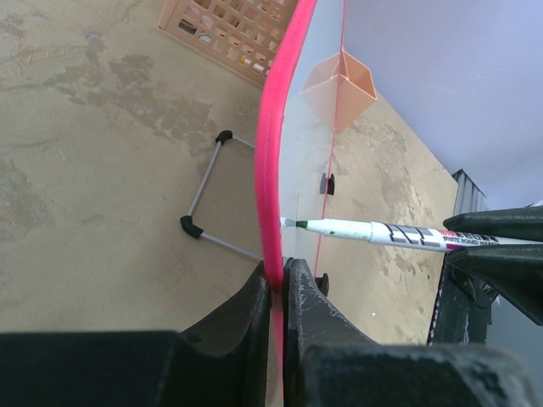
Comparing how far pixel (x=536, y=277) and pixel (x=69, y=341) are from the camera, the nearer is pixel (x=69, y=341).
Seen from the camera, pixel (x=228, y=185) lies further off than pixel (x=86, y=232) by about 114 mm.
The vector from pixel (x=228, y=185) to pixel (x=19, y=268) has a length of 210 mm.
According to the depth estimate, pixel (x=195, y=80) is 482 mm from the camera.
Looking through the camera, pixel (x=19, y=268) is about 273 mm away.
